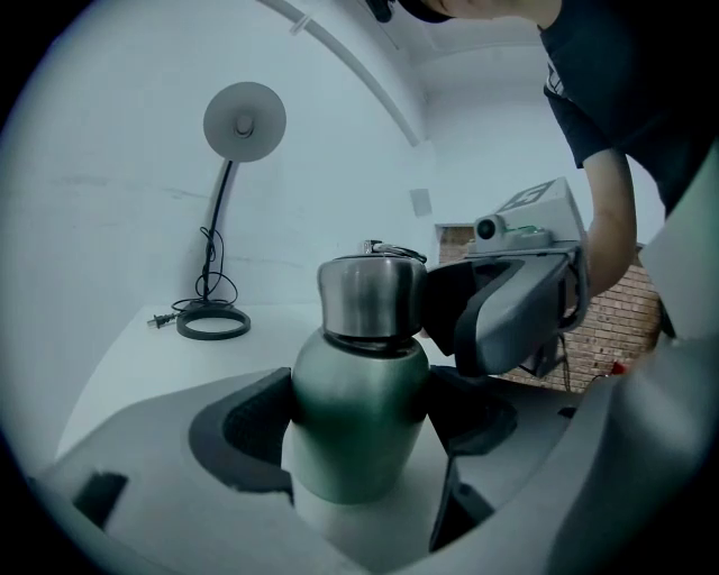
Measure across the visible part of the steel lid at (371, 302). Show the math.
Real size ≈ 3.9 cm
Opposite edges: (371, 254), (371, 340)
Size in pixels = 340 − 254 = 86 px
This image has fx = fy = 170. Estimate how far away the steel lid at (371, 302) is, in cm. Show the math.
Distance from the camera = focal length × real size ÷ size in pixels = 170 × 3.9 ÷ 86 = 7.7 cm
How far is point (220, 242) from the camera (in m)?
0.388
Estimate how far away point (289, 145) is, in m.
0.485
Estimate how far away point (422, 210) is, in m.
1.316
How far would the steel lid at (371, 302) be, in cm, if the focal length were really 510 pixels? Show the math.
Distance from the camera = focal length × real size ÷ size in pixels = 510 × 3.9 ÷ 86 = 23.1 cm
